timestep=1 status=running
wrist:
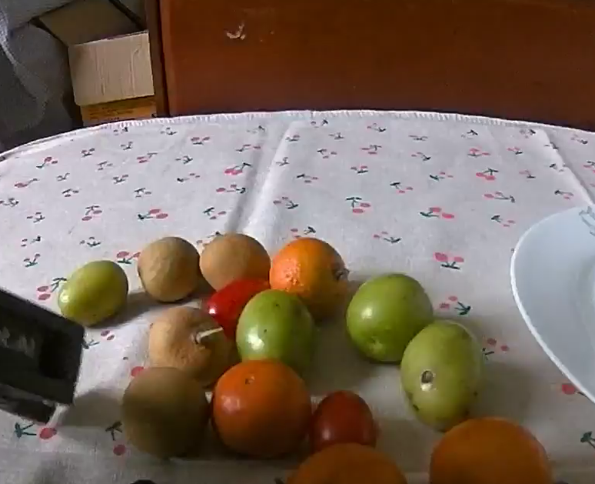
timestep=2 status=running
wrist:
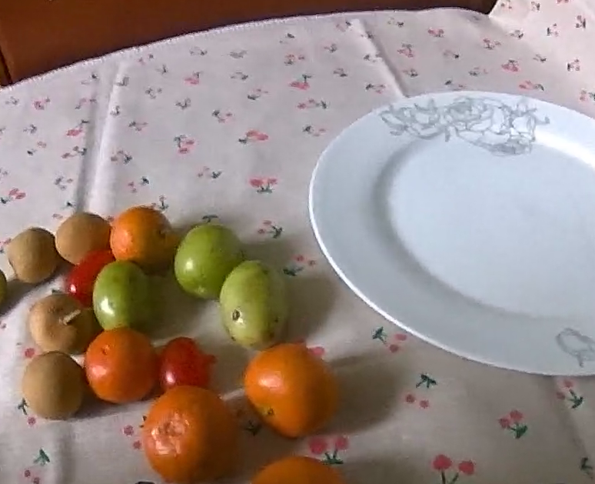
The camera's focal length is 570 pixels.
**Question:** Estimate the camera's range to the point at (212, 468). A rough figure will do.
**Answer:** 18cm

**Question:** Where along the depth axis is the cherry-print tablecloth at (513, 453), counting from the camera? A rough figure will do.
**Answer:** 18cm

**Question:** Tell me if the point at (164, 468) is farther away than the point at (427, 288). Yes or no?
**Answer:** no

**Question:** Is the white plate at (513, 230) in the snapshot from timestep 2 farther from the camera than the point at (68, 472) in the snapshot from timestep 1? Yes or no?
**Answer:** yes

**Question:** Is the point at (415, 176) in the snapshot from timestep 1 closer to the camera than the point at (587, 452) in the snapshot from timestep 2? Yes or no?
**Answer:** no

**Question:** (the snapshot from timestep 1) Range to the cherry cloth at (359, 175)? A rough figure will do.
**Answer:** 35cm

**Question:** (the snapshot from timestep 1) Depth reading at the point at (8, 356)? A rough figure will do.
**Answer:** 11cm

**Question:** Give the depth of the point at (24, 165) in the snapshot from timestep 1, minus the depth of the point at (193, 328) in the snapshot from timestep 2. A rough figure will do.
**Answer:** 17cm

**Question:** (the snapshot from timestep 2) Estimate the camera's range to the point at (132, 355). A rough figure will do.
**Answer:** 21cm

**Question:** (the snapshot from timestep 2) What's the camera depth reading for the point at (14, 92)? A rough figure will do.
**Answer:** 43cm

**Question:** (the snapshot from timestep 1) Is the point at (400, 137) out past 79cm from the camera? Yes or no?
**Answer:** no

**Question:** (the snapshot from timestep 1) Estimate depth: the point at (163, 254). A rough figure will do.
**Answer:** 23cm

